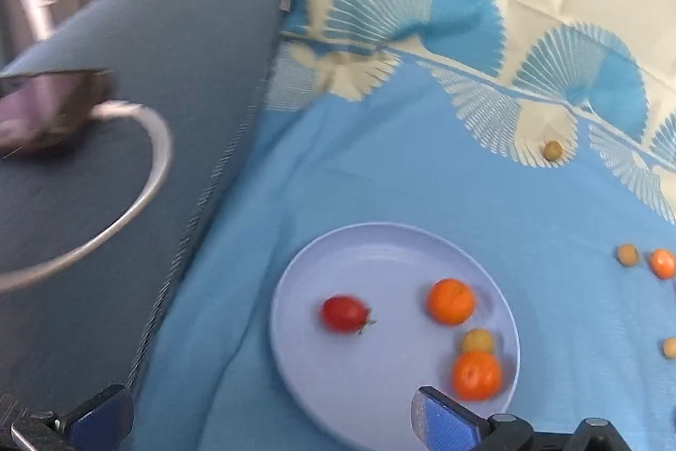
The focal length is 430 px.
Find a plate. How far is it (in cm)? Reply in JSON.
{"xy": [355, 383], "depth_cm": 28.9}
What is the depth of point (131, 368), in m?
0.249
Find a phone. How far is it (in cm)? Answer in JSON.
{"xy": [6, 115], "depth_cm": 19.2}
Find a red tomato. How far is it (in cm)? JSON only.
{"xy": [343, 313], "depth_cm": 29.4}
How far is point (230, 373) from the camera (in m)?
0.287
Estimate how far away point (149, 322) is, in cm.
27.1
